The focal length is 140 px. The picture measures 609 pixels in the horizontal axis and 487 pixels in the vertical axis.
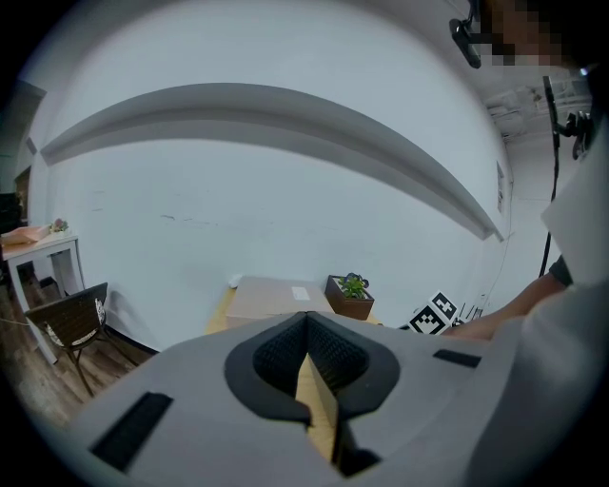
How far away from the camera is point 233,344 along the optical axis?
0.062 metres

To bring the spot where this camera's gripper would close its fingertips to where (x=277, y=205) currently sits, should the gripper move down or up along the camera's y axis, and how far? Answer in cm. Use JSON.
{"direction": "up", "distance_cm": 20.4}

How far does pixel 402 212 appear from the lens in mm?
653

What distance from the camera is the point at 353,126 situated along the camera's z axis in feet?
1.466

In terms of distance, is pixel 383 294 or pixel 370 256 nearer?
pixel 370 256

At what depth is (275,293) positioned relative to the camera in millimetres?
482

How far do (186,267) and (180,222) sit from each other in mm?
200

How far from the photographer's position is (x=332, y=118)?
0.431m

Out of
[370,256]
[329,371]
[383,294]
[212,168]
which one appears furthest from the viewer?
[383,294]

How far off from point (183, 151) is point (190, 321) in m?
0.797

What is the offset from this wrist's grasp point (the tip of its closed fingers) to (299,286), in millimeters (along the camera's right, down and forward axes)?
(-32, 119, 453)

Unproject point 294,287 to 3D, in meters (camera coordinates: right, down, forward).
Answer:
(-0.042, 0.171, 0.546)

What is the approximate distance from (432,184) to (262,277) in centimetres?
106.9

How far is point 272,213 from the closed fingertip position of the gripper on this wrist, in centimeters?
49.3

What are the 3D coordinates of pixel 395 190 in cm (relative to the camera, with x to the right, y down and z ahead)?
(44.6, -26.6, 62.0)

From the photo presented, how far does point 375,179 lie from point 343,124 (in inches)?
11.00

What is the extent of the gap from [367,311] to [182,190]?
0.878 meters

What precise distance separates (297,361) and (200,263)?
2.052 ft

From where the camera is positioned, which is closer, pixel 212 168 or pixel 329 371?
pixel 329 371

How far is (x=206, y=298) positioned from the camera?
561mm

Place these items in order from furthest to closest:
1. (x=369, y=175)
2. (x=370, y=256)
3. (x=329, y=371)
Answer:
(x=370, y=256), (x=369, y=175), (x=329, y=371)

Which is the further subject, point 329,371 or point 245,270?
point 245,270

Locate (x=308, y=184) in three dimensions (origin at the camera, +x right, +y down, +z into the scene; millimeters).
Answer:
(14, -241, 548)

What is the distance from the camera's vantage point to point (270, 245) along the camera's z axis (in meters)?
0.574

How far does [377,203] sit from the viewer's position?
0.616 m

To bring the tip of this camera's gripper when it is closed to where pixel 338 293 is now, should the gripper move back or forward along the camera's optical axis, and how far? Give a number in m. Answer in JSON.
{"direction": "forward", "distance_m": 0.411}

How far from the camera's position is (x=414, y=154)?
0.490 m
